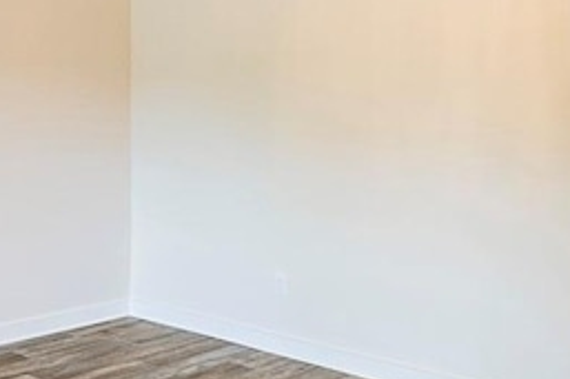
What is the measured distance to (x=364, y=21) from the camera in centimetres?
343

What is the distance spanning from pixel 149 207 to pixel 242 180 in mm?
862

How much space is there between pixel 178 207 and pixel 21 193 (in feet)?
2.84

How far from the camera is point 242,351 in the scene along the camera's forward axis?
3985 mm

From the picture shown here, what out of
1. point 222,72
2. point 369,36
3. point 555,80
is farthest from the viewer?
point 222,72

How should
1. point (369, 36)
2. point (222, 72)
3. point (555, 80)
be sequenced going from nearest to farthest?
point (555, 80) → point (369, 36) → point (222, 72)

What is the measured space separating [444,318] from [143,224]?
86.4 inches

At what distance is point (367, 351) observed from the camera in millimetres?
3540

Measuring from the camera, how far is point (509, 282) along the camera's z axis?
2995 millimetres

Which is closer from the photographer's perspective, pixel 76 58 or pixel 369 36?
pixel 369 36

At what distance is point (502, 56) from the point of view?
2.95m

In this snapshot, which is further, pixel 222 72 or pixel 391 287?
pixel 222 72

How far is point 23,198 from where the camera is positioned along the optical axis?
4240mm

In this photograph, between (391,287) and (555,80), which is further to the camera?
(391,287)

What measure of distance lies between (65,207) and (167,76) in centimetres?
97

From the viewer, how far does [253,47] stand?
3942 mm

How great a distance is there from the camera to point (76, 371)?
3716 mm

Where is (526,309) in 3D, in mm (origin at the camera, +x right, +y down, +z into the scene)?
(990, 488, 2944)

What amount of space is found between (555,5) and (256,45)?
1678 millimetres

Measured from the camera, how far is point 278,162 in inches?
151

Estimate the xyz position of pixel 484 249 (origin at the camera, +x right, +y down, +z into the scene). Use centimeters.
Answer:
(85, 25, 306)

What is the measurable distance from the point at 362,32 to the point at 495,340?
5.02ft

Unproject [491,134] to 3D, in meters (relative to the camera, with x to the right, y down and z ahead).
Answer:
(0.87, -0.23, 3.00)
